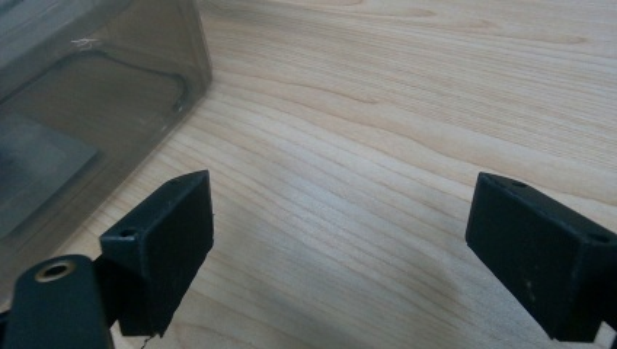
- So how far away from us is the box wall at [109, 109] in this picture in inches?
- ~6.9 inches.
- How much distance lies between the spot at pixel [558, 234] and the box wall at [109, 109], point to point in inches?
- ~8.0 inches.
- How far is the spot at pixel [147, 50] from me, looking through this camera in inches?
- ~8.2 inches.
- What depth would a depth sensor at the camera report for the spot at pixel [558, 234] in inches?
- ~2.6 inches.
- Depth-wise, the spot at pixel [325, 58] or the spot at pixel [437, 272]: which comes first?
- The spot at pixel [437, 272].
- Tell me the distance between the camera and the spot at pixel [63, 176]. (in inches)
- ~5.9 inches.
